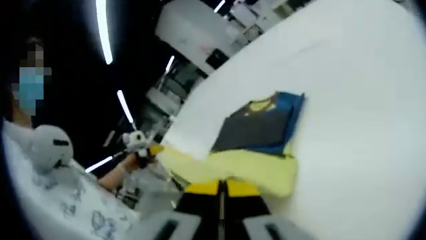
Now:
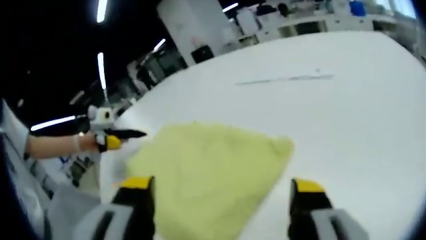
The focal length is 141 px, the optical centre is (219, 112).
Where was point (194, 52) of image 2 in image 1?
[208, 59]
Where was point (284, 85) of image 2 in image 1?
[299, 56]
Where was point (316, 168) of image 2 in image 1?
[330, 87]
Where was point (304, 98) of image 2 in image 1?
[312, 59]
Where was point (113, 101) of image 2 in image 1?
[145, 129]
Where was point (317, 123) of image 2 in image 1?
[323, 68]
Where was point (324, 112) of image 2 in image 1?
[325, 62]
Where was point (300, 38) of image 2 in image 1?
[295, 16]
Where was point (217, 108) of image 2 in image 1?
[263, 86]
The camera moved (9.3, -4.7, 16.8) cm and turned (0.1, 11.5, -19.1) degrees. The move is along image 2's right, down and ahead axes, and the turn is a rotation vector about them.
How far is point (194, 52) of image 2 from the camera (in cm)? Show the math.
In image 1: (208, 59)
Lens distortion: too large to triangulate
Depth by eye ≈ 258.9 cm
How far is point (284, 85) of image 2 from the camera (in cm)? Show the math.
In image 1: (299, 56)
Lens distortion: too large to triangulate
Depth by eye ≈ 31.2 cm
